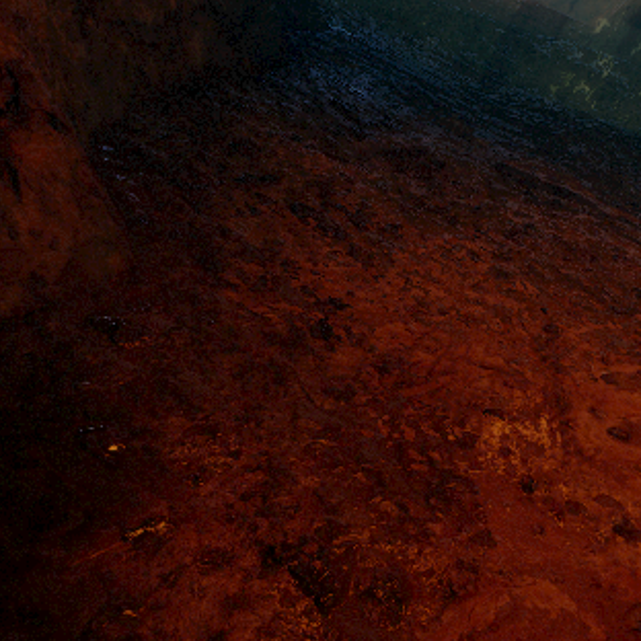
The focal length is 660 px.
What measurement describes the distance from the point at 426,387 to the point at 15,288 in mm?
1231

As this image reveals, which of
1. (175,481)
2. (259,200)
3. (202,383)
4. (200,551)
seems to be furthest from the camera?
(259,200)

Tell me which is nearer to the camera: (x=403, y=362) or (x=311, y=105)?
(x=403, y=362)

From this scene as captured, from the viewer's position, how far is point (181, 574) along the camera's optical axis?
144 centimetres

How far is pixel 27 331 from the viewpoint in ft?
6.49

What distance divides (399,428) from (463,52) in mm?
5689

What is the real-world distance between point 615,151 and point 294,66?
2.39m

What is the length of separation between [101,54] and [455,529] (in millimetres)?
2522

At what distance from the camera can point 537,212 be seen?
3623 millimetres

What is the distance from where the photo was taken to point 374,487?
69.6 inches

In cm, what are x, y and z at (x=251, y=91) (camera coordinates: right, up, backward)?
(-33, 118, -396)

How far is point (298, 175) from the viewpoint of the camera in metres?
3.28

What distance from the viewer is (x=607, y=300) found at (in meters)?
3.05

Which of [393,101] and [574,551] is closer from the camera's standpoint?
[574,551]

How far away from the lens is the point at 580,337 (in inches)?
105

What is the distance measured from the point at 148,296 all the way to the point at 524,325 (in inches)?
56.8

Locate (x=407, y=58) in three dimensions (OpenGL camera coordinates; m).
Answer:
(0.79, 2.14, -6.05)

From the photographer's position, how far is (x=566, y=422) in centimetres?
217

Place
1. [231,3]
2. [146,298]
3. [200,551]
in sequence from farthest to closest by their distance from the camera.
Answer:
1. [231,3]
2. [146,298]
3. [200,551]

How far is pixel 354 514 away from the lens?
5.52ft

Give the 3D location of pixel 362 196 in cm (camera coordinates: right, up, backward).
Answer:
(23, 57, -335)

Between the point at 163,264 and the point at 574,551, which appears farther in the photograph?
the point at 163,264

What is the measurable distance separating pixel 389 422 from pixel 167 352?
2.25 feet
